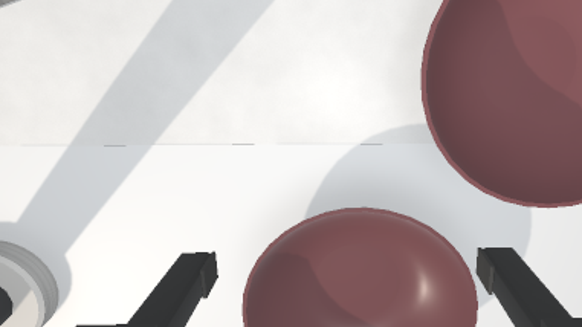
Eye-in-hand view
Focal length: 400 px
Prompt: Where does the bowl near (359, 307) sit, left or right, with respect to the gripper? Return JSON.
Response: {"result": "right"}

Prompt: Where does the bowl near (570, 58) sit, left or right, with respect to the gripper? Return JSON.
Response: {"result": "right"}

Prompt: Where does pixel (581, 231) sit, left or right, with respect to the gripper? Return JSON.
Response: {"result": "right"}

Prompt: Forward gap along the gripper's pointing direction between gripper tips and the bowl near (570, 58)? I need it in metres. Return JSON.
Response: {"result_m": 0.150}

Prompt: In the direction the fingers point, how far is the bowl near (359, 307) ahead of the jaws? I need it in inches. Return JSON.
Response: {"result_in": 6.2}

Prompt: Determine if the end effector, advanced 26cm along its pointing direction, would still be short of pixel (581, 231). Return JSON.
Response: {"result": false}

